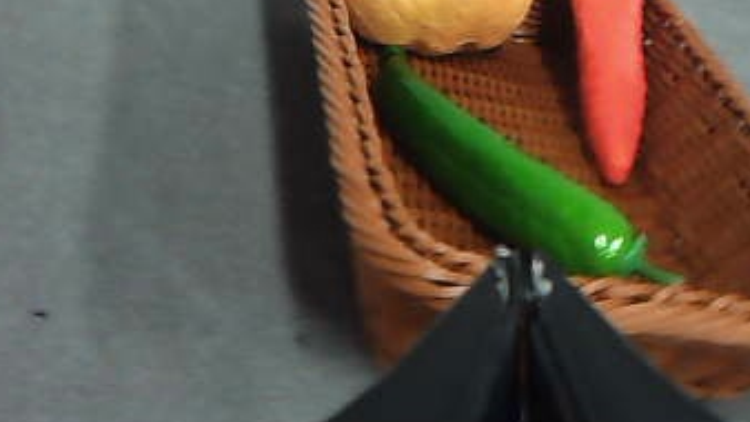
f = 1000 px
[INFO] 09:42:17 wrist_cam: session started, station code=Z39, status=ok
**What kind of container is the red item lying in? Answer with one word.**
Basket

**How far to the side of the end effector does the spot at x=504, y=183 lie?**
0.6 centimetres left

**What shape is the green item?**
Long and slender

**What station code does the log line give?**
The station code in the log is Z39.

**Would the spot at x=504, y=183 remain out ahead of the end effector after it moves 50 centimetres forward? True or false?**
false

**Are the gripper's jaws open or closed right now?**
The gripper looks closed, with its two tips together.

